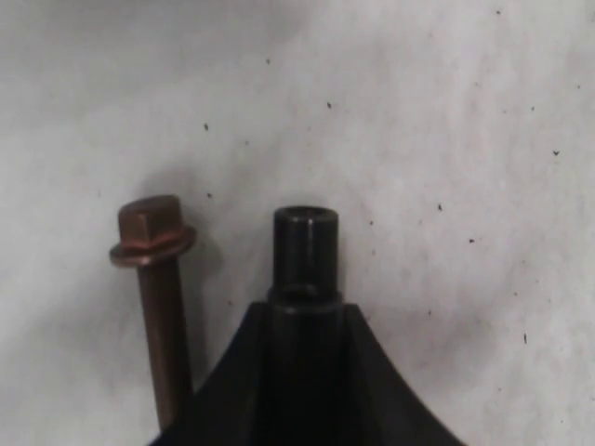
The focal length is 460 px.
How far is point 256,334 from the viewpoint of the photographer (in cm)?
9.9

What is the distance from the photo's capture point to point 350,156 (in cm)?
12.1

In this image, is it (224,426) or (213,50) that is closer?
(224,426)

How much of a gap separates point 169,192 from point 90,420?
6.3 centimetres

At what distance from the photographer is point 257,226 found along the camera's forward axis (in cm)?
11.6

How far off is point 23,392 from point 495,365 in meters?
0.133

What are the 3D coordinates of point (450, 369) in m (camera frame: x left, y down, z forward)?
(-0.046, 0.050, 0.140)

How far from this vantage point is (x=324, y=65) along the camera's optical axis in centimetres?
11.5

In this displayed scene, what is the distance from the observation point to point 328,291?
0.098 metres

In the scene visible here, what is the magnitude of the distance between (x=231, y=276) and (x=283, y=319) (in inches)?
1.12

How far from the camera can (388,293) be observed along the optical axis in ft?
0.427

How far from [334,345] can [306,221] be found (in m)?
0.026

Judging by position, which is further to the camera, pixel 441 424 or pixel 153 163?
pixel 153 163

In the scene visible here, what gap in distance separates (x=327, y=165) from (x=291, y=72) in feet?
0.083

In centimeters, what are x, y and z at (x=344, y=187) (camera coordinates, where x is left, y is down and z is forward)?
(-1.2, -0.4, 12.2)

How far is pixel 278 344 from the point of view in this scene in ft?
0.299

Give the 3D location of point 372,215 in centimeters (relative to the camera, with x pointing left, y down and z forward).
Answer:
(-2.0, 0.3, 12.5)

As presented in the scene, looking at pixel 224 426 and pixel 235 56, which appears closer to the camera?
pixel 224 426

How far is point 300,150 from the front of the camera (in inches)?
4.64

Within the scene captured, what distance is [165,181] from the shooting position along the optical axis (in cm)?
11.1

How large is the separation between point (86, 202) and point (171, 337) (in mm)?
38
